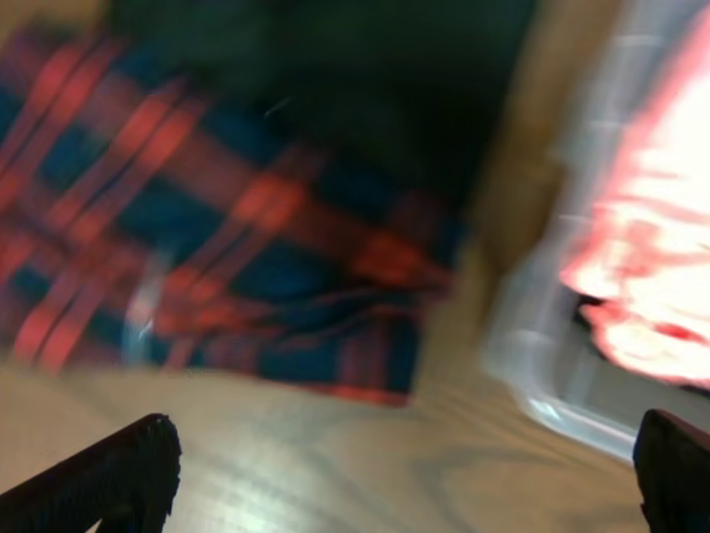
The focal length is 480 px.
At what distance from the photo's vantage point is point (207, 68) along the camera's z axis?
1.113 feet

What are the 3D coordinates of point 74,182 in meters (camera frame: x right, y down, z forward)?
(-0.167, -0.050, 0.300)

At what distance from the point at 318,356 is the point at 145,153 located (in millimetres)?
160

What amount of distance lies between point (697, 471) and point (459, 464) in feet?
0.883

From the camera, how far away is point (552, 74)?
35.9cm

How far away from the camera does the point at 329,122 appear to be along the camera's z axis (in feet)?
1.117

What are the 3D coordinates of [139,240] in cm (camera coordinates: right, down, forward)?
(-12.6, -1.5, 29.4)

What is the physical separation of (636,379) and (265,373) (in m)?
0.258

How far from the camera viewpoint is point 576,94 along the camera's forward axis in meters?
0.358

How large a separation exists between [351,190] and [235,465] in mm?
188

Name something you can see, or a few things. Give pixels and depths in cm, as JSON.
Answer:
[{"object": "plaid garment", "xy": [172, 237], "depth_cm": 29.3}]

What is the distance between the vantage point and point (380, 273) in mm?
294

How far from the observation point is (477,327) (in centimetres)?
32.8

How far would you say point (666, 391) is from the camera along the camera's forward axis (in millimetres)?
326

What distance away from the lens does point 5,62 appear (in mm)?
312
